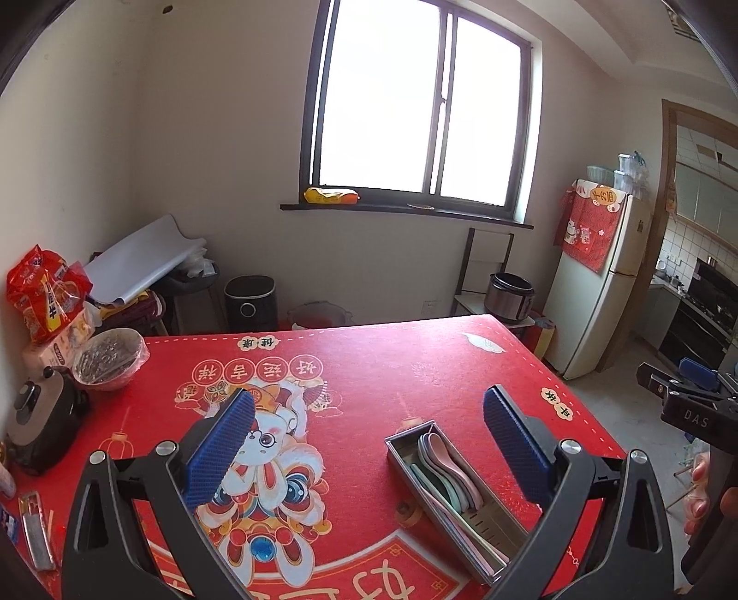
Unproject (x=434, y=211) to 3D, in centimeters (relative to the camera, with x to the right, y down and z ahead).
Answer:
(35.5, -49.8, 139.8)

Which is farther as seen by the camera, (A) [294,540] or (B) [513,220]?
(B) [513,220]

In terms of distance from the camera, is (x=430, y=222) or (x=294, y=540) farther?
(x=430, y=222)

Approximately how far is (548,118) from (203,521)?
234.8 centimetres

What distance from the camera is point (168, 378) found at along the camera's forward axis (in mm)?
486

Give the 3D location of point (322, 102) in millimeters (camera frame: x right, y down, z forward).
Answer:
(-212, -974, 1085)

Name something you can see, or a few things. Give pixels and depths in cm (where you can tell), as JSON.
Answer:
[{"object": "metal tray", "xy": [400, 454]}, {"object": "red tablecloth", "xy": [392, 369], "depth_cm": 60.8}]

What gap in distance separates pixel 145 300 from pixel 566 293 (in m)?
2.29

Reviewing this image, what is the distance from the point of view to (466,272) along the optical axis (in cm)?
165.7

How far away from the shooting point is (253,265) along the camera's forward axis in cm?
128.3

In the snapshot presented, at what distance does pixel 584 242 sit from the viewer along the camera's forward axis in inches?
55.77

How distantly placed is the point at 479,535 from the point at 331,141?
151.8 centimetres

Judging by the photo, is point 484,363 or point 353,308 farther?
point 353,308

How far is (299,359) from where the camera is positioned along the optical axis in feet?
1.99

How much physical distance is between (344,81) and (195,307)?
1.32 m

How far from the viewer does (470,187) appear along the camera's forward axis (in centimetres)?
156.4

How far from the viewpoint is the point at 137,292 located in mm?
674

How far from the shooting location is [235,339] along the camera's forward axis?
0.64 metres
